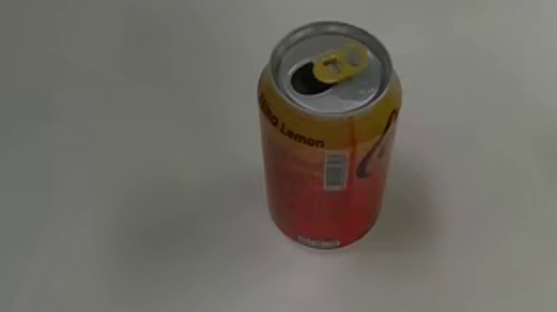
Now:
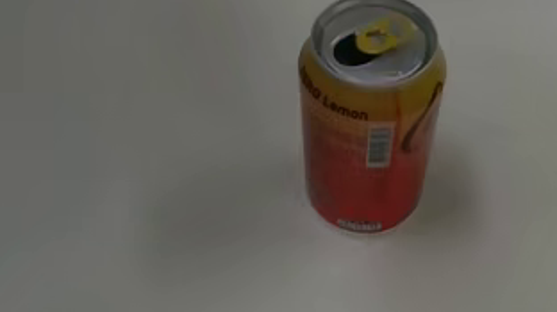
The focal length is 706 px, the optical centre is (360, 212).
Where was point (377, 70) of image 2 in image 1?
[333, 99]
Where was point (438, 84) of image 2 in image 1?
[393, 112]
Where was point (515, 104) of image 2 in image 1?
[473, 120]
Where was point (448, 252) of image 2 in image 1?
[406, 268]
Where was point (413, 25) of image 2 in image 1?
[369, 54]
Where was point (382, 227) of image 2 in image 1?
[341, 244]
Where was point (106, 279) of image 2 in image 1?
[70, 295]
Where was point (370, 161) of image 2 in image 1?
[327, 185]
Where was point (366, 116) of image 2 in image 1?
[322, 144]
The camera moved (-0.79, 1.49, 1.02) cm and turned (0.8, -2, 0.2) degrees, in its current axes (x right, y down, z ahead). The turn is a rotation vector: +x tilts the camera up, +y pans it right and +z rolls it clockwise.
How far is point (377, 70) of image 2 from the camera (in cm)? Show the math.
In image 1: (333, 99)
Lens distortion: small
Corrected for the turn = (333, 99) rotated by (-0.8, 2, -0.2) degrees = (357, 109)
Disparity in y = 109 - 70 = 39 px
Pixels from centre = 109 - 212 = -103 px
Depth = (focal length * move down - pixels from centre * move ahead) / disparity = (706 * 1.49 - (-103) * 1.02) / 39 = (1051.94 - (-105.06)) / 39 = 1157 / 39 = 29.7 cm
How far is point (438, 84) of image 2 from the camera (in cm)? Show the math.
In image 1: (393, 112)
Lens distortion: small
Corrected for the turn = (393, 112) rotated by (-0.8, 2, -0.2) degrees = (417, 122)
Disparity in y = 122 - 84 = 38 px
Pixels from centre = 122 - 212 = -90 px
Depth = (focal length * move down - pixels from centre * move ahead) / disparity = (706 * 1.49 - (-90) * 1.02) / 38 = (1051.94 - (-91.8)) / 38 = 1143.74 / 38 = 30.1 cm
